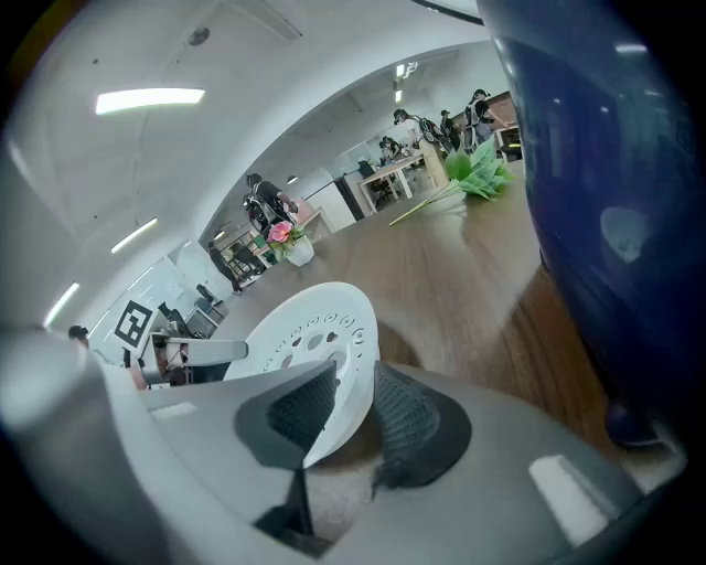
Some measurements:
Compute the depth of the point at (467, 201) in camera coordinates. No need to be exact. About 289 mm.
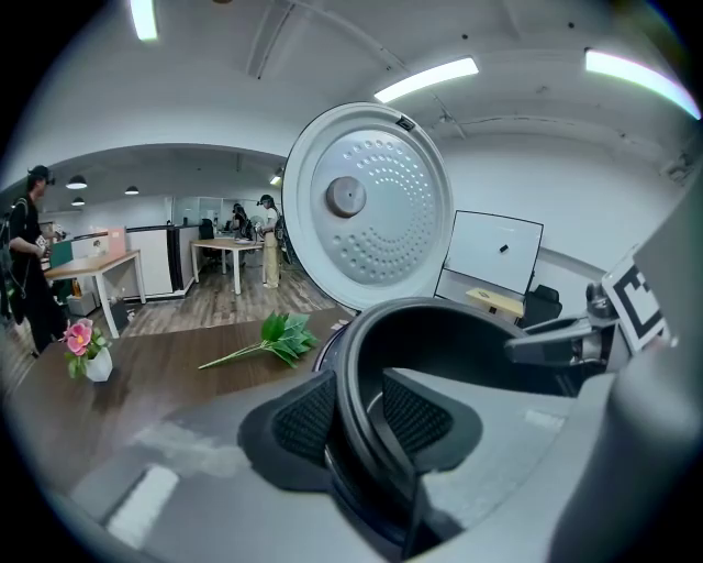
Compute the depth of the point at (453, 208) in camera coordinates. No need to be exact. About 244 mm.
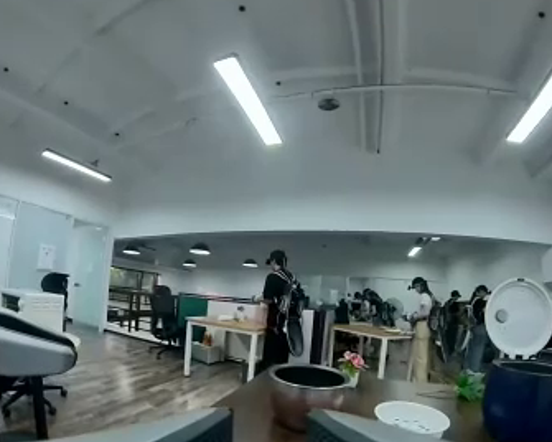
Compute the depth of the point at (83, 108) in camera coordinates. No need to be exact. About 3307 mm.
